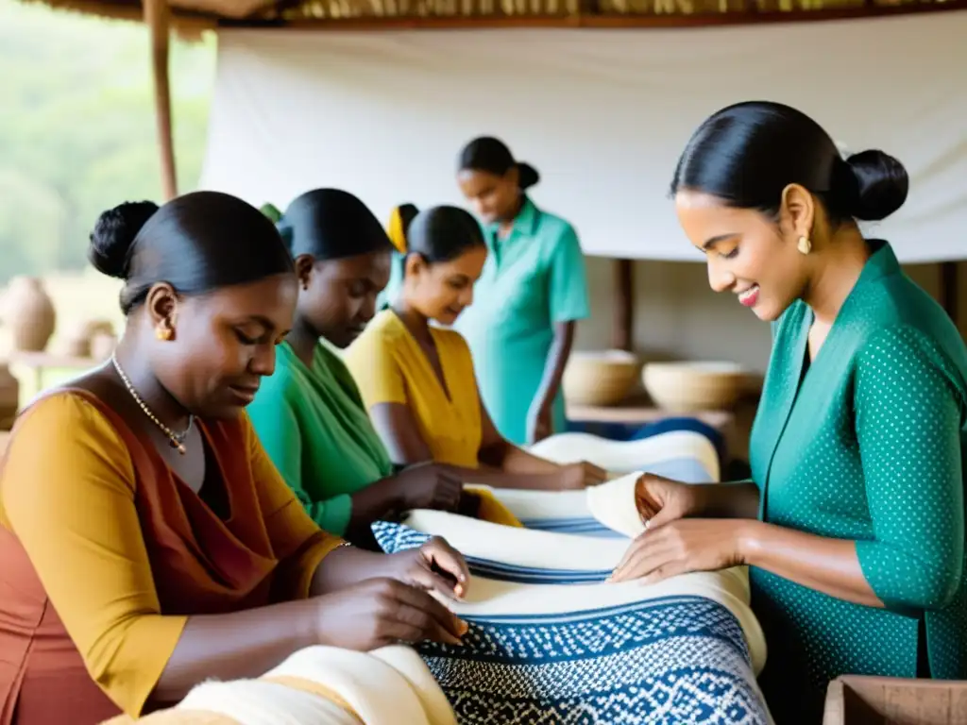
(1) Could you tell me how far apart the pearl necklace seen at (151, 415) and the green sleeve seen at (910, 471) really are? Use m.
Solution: 0.95
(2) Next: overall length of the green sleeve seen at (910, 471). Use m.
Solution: 0.34
